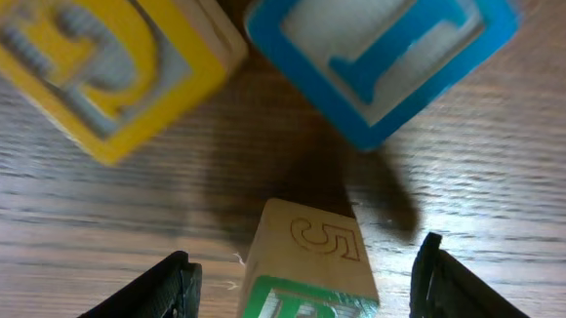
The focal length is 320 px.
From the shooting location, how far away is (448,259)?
8.0 centimetres

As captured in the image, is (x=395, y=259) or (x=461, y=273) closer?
(x=461, y=273)

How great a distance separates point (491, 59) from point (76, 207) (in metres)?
0.130

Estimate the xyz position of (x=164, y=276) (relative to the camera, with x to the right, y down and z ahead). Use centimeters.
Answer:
(-2.7, 2.7, 7.4)

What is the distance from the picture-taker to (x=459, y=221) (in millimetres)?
102

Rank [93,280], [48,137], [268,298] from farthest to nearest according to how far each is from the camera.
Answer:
1. [93,280]
2. [48,137]
3. [268,298]

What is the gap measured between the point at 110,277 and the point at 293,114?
0.302ft

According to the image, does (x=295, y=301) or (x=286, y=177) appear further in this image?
(x=286, y=177)

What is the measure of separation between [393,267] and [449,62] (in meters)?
0.084

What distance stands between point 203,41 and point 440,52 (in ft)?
0.123

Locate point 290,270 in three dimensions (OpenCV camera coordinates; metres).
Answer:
(0.002, 0.026, 0.074)

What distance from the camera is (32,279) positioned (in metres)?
0.119

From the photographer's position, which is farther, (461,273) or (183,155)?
(183,155)

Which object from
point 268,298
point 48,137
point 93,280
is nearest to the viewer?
point 268,298

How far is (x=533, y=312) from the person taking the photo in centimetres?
12.1

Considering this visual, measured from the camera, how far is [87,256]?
11.4 cm

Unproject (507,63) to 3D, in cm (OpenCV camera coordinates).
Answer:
(5.9, -2.5, 8.0)

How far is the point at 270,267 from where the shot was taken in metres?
0.074

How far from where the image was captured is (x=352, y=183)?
0.319ft

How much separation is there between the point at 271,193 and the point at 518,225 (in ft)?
0.270

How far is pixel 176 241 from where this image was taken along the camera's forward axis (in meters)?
0.109

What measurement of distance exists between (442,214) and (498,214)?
0.060 feet

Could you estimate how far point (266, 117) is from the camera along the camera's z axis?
0.290 ft
